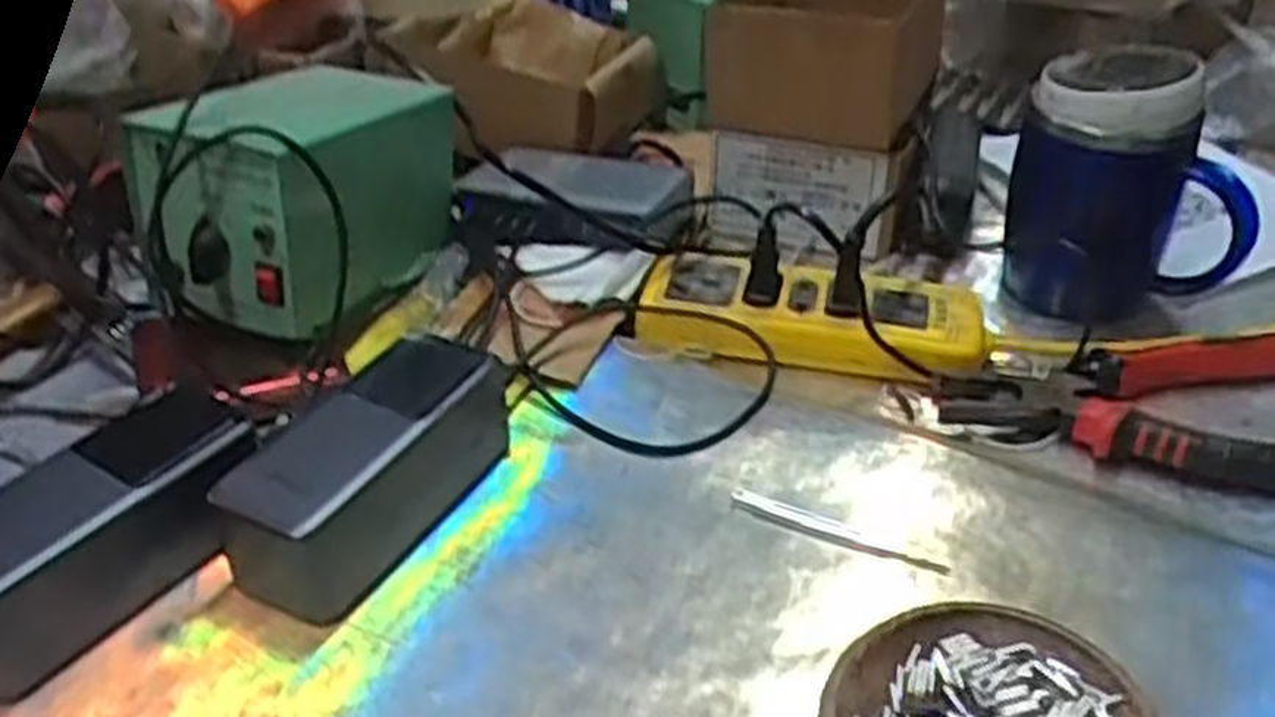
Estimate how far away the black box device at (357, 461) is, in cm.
48.1
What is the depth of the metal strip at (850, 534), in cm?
48.1
